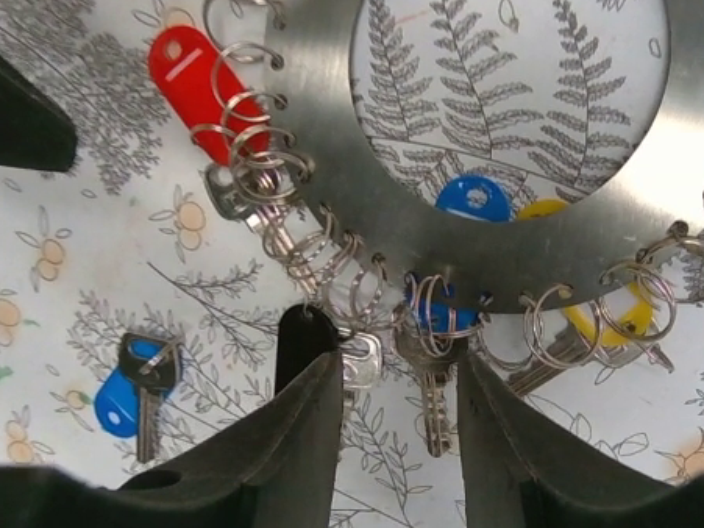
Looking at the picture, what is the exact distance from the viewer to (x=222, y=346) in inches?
8.59

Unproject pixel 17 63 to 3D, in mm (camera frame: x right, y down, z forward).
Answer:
(-114, -69, 222)

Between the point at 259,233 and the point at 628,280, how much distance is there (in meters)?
0.114

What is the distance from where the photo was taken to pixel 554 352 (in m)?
0.178

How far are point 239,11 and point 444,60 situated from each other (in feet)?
0.214

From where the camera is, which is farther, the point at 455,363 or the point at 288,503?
the point at 455,363

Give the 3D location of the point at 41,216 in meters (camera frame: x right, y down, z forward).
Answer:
(-0.112, -0.017, 0.233)

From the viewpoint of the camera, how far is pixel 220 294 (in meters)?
0.214

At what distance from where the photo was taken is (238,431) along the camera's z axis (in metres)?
0.096

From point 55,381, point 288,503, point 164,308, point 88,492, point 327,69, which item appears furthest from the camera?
point 55,381

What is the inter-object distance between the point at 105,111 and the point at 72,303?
0.238 ft

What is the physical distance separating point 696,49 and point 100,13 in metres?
0.180

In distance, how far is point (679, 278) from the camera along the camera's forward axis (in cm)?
16.3

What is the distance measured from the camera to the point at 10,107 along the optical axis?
0.456 feet

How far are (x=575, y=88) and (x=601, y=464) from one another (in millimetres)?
117

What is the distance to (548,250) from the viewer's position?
0.558ft

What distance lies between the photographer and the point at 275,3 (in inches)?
7.25

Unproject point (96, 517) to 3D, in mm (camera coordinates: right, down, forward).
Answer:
(-17, 16, 40)

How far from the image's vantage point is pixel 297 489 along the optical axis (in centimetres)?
8.9

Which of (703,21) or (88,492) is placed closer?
(88,492)

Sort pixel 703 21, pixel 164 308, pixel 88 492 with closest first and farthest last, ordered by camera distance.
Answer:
1. pixel 88 492
2. pixel 703 21
3. pixel 164 308

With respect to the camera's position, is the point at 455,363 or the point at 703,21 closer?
the point at 703,21

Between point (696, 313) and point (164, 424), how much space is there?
187 mm
